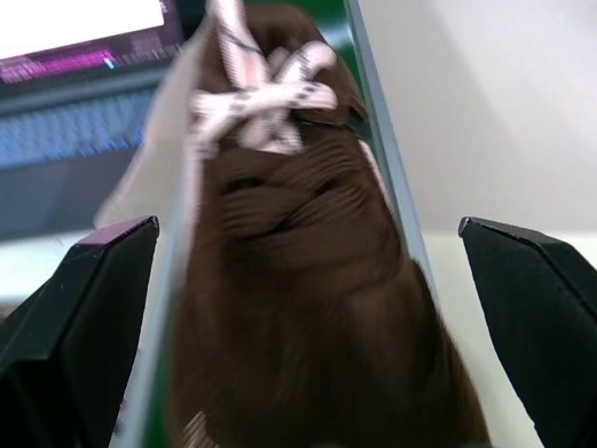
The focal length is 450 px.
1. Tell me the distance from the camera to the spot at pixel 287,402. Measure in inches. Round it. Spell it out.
Four inches.
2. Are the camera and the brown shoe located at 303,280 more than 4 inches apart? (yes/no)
Yes.
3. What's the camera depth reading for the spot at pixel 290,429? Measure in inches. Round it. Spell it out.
Four inches.
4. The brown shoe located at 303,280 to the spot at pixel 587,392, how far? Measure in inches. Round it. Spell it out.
Three inches.
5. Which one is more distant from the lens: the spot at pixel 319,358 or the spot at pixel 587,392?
The spot at pixel 319,358.
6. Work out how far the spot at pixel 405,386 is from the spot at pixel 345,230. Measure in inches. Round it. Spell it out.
Two inches.
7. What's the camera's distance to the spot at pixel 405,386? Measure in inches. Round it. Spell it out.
Four inches.
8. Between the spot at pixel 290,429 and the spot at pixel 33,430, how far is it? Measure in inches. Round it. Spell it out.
Two inches.
